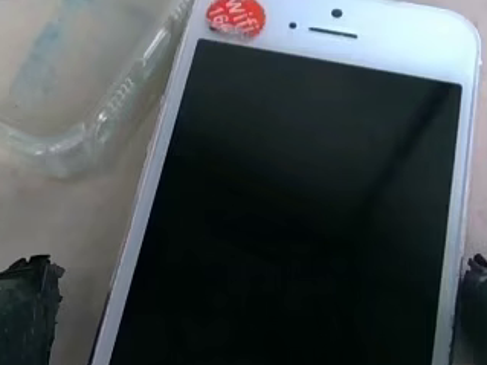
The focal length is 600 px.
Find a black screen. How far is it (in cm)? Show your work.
Position in the image: (281, 303)
Edge pixels: (134, 274), (431, 348)
Apparent span = sqrt((431 - 134)**2 + (348 - 274)**2) = 306 px
Physical span ~ 4.8 cm
Depth = focal length * physical span / apparent span = 600 * 4.8 / 306 = 9.4 cm
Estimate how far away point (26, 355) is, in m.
0.085
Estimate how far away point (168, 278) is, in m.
0.098
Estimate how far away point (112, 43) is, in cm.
12.3
